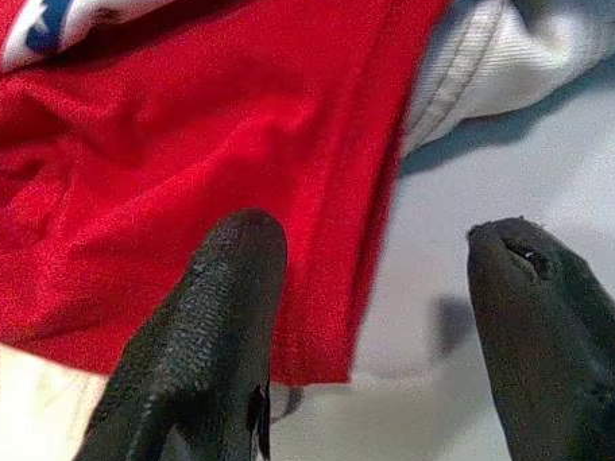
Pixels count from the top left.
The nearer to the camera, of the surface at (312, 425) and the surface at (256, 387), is the surface at (256, 387).
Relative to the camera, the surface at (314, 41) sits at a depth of 14 centimetres.
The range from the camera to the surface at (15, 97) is 16 centimetres.
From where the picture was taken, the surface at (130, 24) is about 16 centimetres away.
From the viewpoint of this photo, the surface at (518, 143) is 17 centimetres away.
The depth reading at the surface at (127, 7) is 14 centimetres.
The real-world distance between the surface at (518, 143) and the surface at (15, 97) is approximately 15 centimetres.
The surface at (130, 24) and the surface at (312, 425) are 13 centimetres apart.
